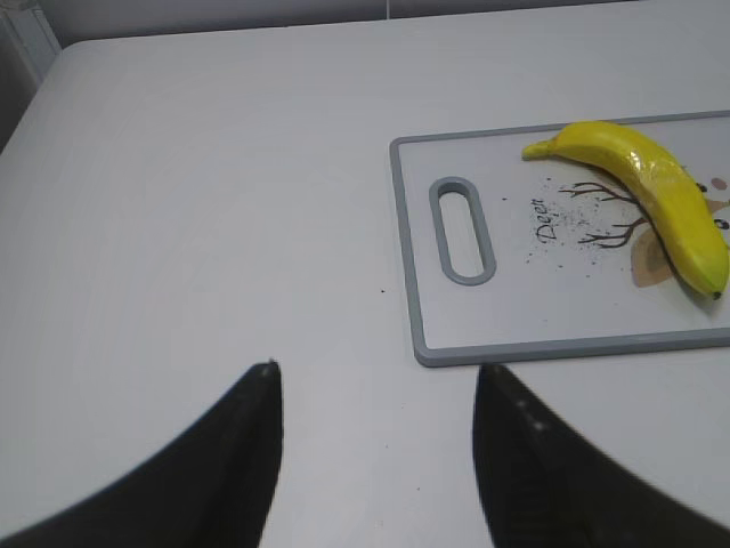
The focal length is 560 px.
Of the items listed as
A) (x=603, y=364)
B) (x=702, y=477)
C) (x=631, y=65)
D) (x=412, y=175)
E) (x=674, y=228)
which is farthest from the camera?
(x=631, y=65)

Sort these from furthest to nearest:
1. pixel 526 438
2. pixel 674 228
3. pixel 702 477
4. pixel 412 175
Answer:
pixel 412 175, pixel 674 228, pixel 702 477, pixel 526 438

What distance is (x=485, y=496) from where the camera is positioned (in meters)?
0.11

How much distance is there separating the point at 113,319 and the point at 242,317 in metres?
0.10

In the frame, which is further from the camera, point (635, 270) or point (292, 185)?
point (292, 185)

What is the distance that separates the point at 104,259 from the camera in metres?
0.45

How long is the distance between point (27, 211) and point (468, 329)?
0.39 meters

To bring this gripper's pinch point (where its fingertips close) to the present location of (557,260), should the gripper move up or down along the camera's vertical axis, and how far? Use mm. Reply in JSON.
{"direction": "up", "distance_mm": 30}

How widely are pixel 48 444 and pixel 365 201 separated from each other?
283 mm

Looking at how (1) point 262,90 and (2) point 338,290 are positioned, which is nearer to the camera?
(2) point 338,290

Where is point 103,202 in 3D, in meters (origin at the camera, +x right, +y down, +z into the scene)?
(-0.229, -0.047, 0.487)

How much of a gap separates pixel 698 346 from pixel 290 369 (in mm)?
271

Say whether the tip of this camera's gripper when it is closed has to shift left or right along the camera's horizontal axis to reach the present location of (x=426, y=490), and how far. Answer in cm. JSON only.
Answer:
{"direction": "right", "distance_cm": 3.1}

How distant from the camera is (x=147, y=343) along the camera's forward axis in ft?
1.30

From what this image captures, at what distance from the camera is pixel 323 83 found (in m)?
0.58

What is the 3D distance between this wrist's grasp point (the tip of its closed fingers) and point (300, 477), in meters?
0.24

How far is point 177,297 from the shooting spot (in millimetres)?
420

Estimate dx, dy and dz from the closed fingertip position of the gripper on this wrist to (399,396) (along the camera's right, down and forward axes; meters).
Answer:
(0.018, 0.057, 0.241)

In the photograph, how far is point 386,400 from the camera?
36.0 cm

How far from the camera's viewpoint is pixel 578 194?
0.46 metres

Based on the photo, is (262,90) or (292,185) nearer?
(292,185)

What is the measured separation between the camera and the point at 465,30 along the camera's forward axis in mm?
630

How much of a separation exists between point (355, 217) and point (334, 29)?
0.30 m

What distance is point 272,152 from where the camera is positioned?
0.52 meters

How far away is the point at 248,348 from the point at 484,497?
11.73 inches

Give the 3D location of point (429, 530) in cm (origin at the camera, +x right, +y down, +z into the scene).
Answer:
(3.4, 15.1, 31.2)

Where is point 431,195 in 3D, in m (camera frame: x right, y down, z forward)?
(0.053, -0.051, 0.465)
